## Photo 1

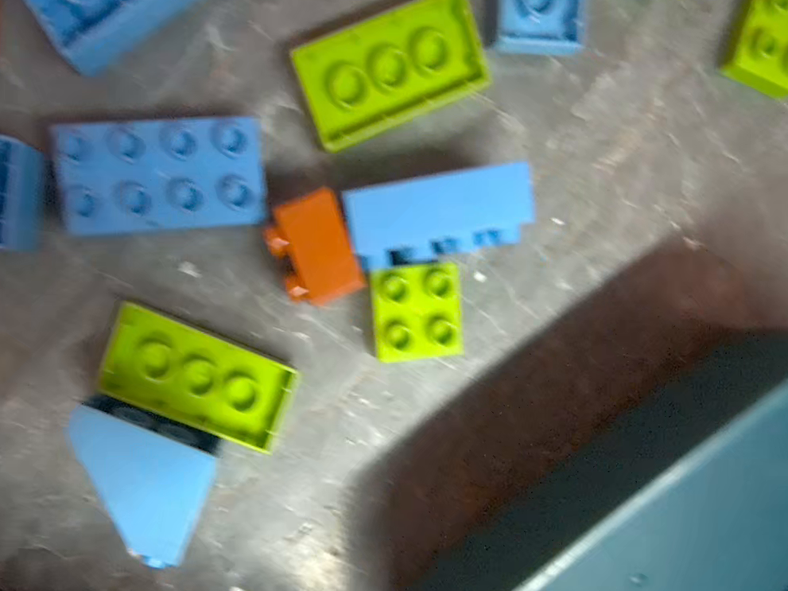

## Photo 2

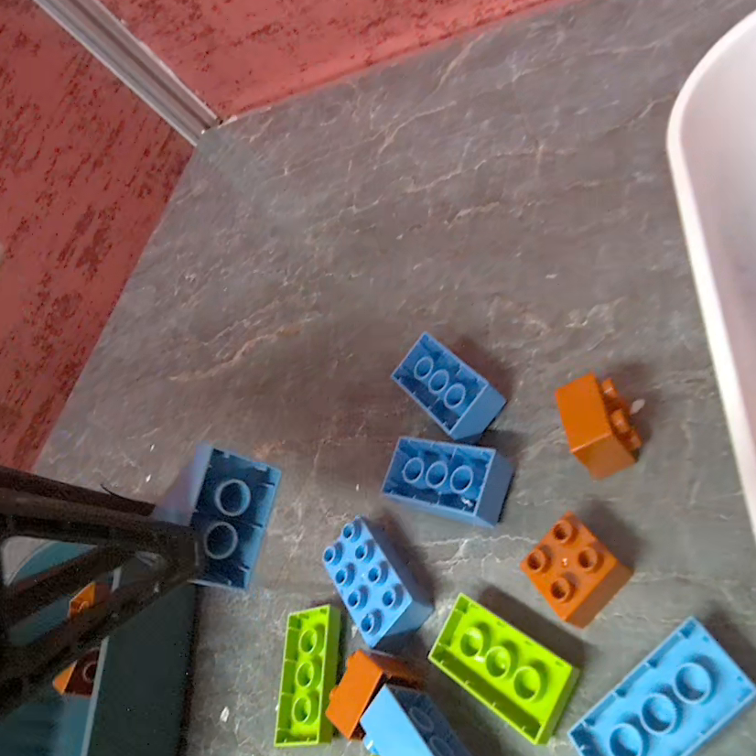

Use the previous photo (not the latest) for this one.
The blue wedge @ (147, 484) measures 4.0 centimeters across.
